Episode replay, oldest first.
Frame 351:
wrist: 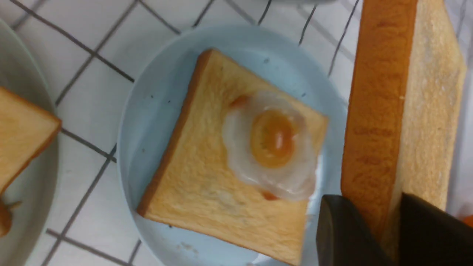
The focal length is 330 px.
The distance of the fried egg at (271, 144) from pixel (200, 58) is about 7.7 centimetres.
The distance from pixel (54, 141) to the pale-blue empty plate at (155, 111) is 6.2 centimetres.
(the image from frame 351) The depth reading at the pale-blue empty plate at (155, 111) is 21.6 centimetres.
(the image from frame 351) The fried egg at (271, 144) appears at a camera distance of 22.7 centimetres.
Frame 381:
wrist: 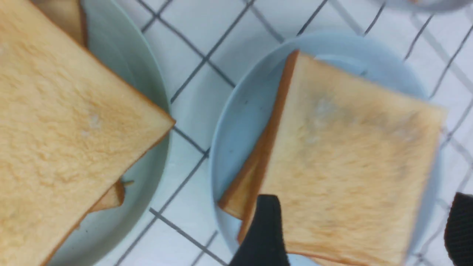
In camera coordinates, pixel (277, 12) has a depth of 23.7 centimetres.
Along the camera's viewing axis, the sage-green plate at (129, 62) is 20.0 centimetres out.
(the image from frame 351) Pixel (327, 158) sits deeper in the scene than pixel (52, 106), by 11.3 centimetres.
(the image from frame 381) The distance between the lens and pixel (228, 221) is 22.2 centimetres.
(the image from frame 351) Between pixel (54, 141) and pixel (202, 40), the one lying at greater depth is pixel (202, 40).
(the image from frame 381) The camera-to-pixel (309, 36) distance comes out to 22.3 centimetres.
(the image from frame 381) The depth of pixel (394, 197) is 21.7 centimetres.
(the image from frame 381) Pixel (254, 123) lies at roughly 23.2 centimetres from the camera.
